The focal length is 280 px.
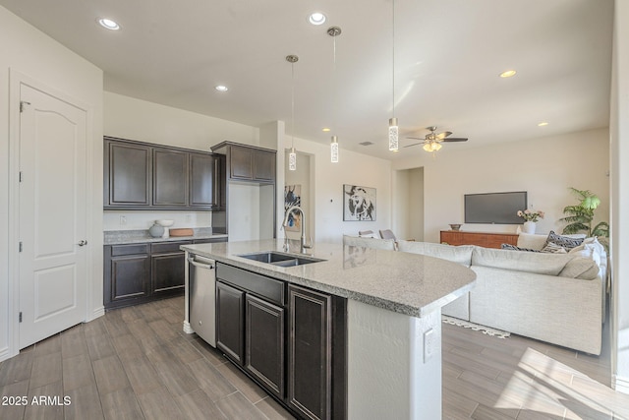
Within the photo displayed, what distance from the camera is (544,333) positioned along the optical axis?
2.62 meters

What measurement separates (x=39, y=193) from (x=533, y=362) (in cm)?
467

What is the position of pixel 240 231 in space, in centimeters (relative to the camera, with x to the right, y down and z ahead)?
(-141, 41, 529)

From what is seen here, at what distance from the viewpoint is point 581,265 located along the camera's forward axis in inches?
100

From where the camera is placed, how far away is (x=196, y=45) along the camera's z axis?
2871mm

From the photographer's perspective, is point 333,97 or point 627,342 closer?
point 627,342

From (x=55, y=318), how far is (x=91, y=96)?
2450 mm

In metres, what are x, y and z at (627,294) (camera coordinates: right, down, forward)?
(2.08, 0.56, 1.85)

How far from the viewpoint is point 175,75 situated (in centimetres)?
346

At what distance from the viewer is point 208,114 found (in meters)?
4.88

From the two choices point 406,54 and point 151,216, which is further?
point 151,216

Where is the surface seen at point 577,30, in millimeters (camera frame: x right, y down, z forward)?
(2464, -1685, 2607)

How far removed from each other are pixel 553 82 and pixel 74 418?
18.8ft

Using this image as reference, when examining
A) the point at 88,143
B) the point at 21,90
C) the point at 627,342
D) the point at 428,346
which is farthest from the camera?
the point at 88,143

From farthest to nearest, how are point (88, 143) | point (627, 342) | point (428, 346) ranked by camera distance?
point (88, 143), point (627, 342), point (428, 346)

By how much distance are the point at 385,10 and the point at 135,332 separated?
3.84m

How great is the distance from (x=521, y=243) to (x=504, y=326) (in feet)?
9.88

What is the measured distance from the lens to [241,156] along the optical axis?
4652mm

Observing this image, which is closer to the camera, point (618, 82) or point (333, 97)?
point (618, 82)

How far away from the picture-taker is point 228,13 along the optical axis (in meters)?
2.40

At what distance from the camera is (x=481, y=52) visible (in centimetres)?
294

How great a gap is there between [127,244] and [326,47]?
3419 millimetres

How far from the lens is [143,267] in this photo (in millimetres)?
3758
